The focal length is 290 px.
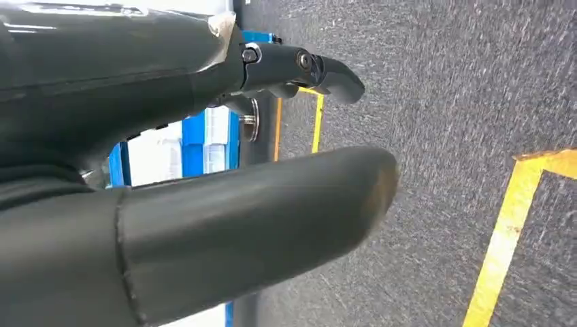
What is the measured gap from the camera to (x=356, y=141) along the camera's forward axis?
81.5 cm

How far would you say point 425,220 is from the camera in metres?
0.624

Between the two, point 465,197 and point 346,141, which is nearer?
point 465,197

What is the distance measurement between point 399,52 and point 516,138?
1.045 feet

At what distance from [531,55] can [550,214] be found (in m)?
0.244

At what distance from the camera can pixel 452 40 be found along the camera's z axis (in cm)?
55.2

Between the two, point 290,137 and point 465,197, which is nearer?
point 465,197

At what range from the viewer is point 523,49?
17.72 inches

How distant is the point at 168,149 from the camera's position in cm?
136.9

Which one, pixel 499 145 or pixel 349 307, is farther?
pixel 349 307

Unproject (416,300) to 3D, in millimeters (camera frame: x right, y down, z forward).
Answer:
(279, 306, 654)

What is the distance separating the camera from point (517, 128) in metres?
0.463

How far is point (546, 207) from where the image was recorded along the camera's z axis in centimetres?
43.4

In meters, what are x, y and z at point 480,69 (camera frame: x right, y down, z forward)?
(0.331, -0.169, 0.510)

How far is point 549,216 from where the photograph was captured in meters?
0.432

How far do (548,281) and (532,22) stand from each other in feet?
1.294

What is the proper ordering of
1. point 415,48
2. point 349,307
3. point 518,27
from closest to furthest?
1. point 518,27
2. point 415,48
3. point 349,307

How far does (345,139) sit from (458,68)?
367mm

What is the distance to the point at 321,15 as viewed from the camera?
94.0cm

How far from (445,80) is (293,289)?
0.966 metres

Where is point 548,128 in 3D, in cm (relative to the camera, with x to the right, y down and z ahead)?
(37.9, -5.5, 42.9)

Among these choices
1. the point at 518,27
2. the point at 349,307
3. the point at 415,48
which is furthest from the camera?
the point at 349,307

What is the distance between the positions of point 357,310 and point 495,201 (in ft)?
1.713
